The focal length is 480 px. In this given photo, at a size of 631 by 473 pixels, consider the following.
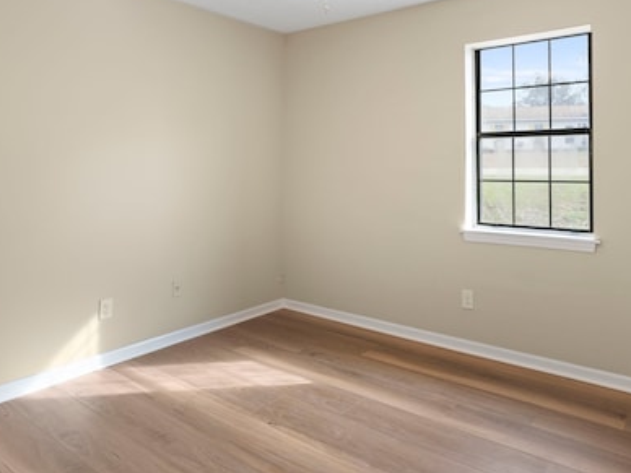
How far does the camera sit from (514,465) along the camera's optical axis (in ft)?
7.01

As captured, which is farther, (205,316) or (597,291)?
(205,316)

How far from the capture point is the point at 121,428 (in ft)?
8.25

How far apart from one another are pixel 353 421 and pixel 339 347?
3.41 feet

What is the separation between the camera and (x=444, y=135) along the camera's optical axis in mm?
3368

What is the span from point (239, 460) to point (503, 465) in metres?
1.17

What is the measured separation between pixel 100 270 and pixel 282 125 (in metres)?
2.03

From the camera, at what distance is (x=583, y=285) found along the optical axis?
9.44 feet

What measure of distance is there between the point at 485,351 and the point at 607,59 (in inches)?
79.9

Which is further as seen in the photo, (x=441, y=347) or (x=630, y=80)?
(x=441, y=347)

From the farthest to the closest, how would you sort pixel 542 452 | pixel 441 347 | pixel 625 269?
pixel 441 347 > pixel 625 269 > pixel 542 452

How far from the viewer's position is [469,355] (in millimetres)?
3357

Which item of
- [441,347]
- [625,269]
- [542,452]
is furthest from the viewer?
[441,347]

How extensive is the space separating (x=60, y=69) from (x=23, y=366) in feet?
5.78

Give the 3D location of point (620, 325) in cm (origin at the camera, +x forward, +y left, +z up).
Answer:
(276, -180, -52)

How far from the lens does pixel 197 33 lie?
3.57 metres

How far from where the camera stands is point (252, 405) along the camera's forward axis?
2.73 m

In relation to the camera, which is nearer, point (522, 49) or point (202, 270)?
point (522, 49)

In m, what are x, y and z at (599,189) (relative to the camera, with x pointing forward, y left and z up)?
(2.77, -1.71, 0.29)

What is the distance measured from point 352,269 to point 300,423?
1686 mm

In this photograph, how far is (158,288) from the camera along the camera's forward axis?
11.7 feet

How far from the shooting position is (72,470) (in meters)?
2.18

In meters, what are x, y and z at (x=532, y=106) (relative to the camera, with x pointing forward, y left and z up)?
(3.09, -1.47, 0.88)
